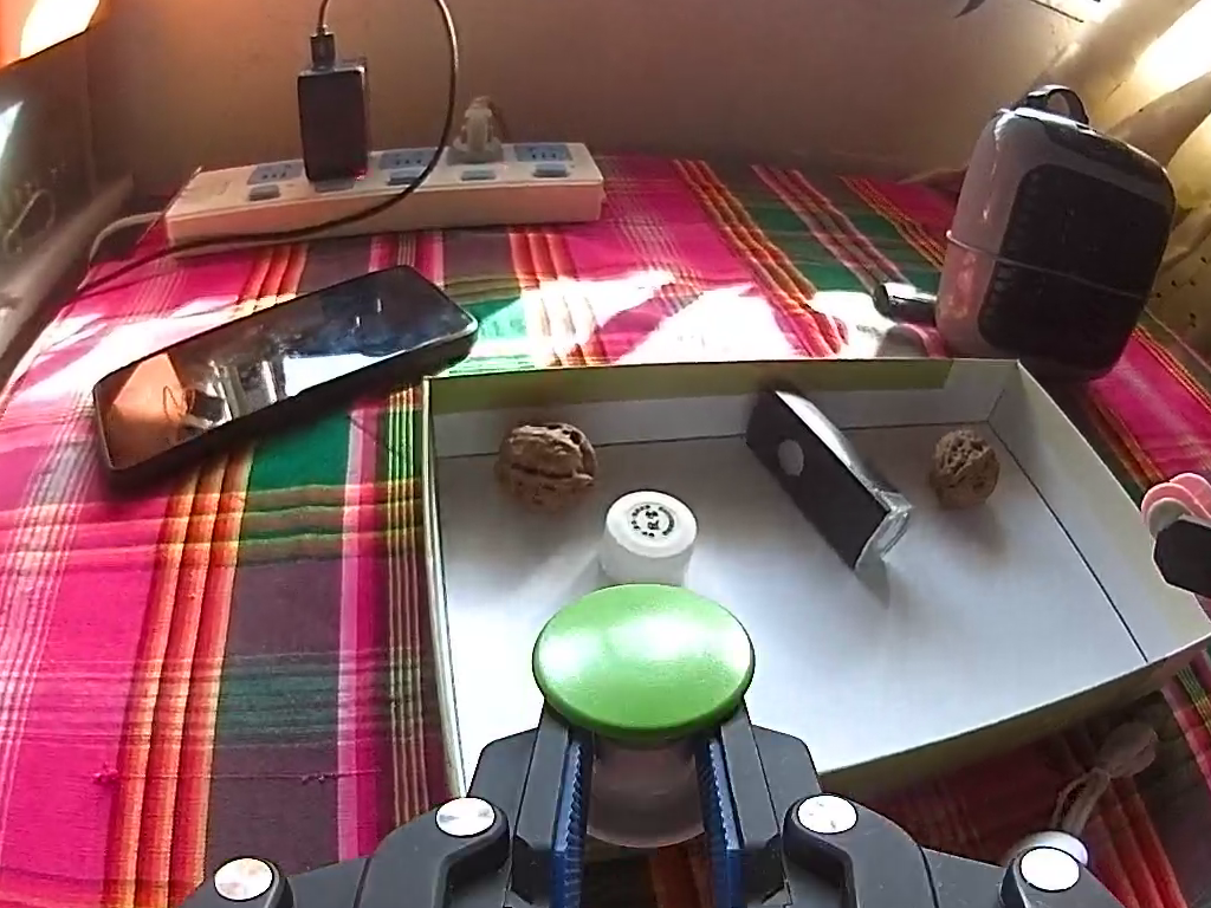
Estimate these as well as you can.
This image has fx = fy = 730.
(1) Does hugging the left side of the frame give more or less clearance from the black phone @ (306, 355) than hugging the right side? Return JSON.
Solution: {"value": "less"}
(2) To switch this shot from landscape to portrait, suppose you rotate it a quarter turn to the right, clockwise. Would the black phone @ (306, 355) then sit below or above the white cap @ (648, 536)? Return JSON.
Solution: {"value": "above"}
(3) With one ping from a sonar on the camera, would it pick up the echo off the green lid @ (641, 659) before the one off the white cap @ (648, 536)? Return JSON.
Solution: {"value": "yes"}
(4) Should the photographer's focus distance for the white cap @ (648, 536) be set farther or nearer compared with that for the green lid @ (641, 659)? Return JSON.
Solution: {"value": "farther"}
